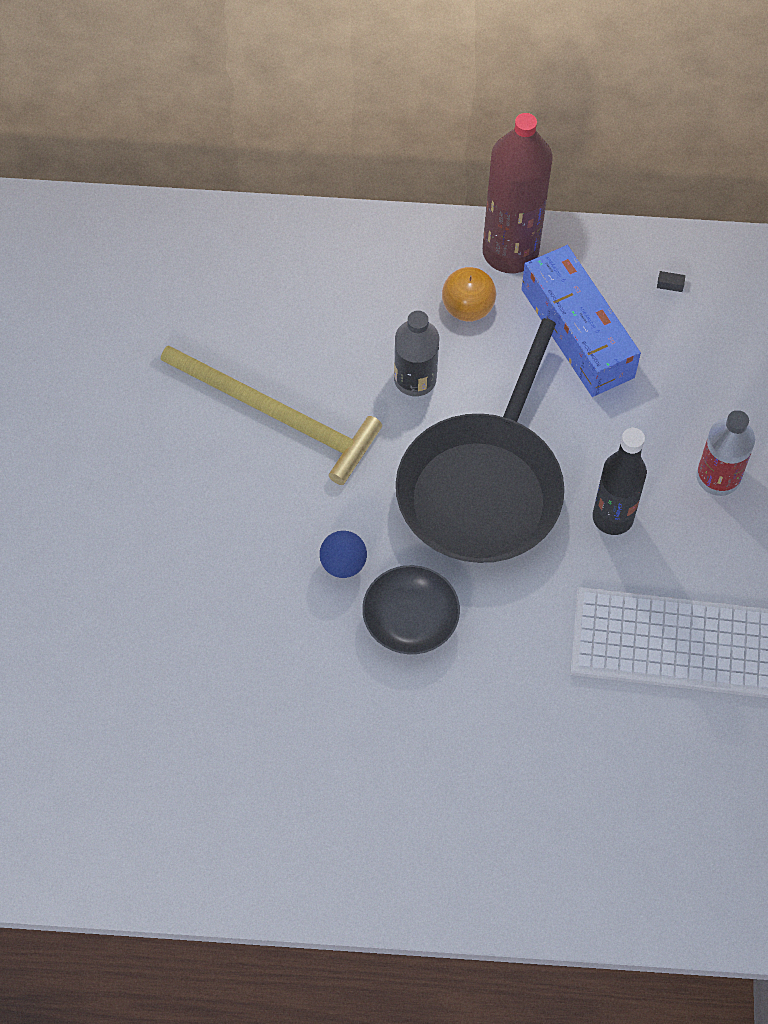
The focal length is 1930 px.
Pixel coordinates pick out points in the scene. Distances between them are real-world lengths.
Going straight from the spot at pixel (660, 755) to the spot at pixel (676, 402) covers 0.6 m.
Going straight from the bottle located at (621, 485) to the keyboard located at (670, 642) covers 0.2 m.
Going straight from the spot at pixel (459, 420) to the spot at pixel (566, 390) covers 0.2 m.
